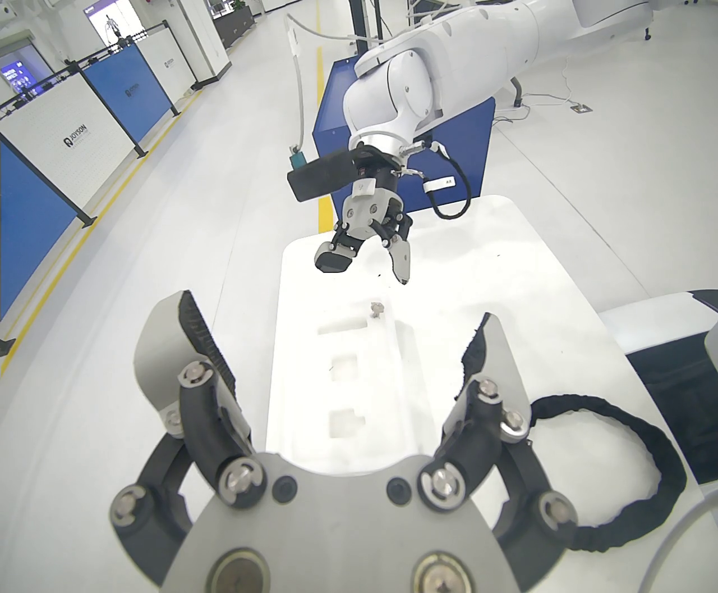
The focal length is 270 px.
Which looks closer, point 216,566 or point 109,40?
point 216,566

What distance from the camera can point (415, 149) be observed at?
318 mm

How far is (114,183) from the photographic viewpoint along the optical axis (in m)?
3.10

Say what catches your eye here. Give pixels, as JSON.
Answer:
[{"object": "chain lock", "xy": [588, 404]}]

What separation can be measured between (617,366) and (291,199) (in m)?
1.99

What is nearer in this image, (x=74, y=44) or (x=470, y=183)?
(x=470, y=183)

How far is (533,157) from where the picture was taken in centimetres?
168.4

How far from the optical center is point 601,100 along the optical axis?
6.182ft

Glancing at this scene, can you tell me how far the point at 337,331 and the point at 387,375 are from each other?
128mm

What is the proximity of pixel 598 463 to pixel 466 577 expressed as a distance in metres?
0.45

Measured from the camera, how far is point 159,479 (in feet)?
0.22

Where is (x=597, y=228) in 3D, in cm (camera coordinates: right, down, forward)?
(127.8, -36.8, 128.0)

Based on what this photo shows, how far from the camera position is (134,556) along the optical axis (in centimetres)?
5.1

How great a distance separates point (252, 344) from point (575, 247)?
1.65 meters

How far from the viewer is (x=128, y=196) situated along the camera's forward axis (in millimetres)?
2795

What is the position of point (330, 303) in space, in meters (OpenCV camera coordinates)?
(-0.028, 0.005, 0.593)

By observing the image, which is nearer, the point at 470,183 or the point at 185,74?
the point at 470,183

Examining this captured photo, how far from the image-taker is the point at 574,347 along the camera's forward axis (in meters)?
0.42
